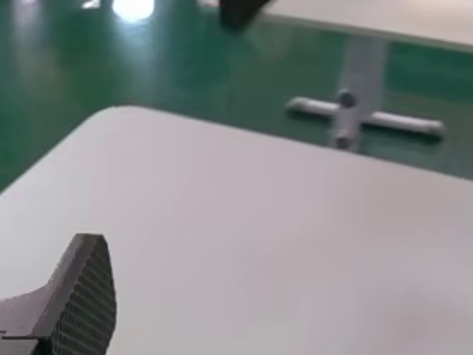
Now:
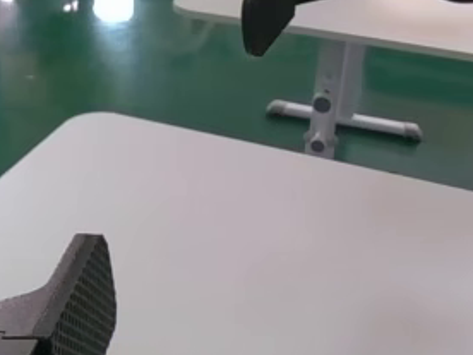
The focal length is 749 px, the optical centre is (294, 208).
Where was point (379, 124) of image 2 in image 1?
[402, 122]
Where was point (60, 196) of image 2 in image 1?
[88, 190]
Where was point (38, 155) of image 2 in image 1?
[65, 149]
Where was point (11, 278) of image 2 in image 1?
[39, 272]
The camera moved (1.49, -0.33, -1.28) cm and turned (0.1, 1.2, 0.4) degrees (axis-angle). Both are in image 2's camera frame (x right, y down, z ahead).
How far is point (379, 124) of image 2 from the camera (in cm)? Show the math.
Same point in image 1: (402, 122)
Lens distortion: small
Corrected for the turn = (402, 122) rotated by (-0.1, -1.2, -0.4) degrees = (385, 123)
Parallax in x = 385 - 379 = 6 px, too small to triangulate
Depth ≈ 276.0 cm
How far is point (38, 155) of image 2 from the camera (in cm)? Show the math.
Same point in image 1: (65, 149)
Lens distortion: small
Corrected for the turn = (65, 149) rotated by (-0.1, -1.2, -0.4) degrees = (47, 152)
Parallax in x = 47 - 38 = 9 px, too small to triangulate
Depth ≈ 92.3 cm
